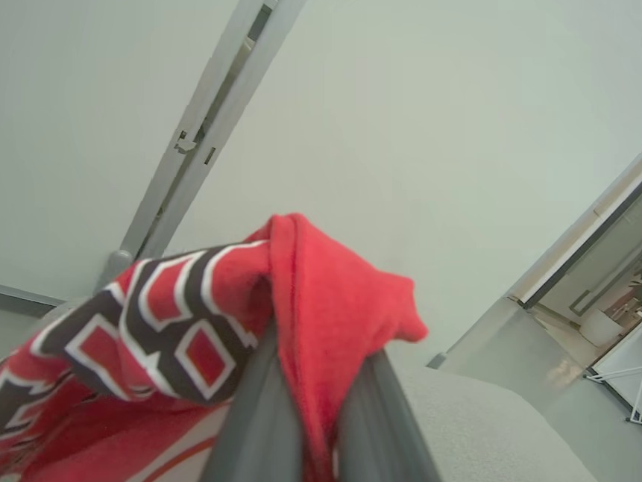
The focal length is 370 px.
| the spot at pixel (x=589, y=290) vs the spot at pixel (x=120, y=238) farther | spot at pixel (x=589, y=290) |
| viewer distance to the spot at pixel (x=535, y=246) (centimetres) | 110 |
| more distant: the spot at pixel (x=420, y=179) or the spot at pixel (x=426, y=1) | spot at pixel (x=420, y=179) |
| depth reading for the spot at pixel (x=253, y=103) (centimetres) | 63 |
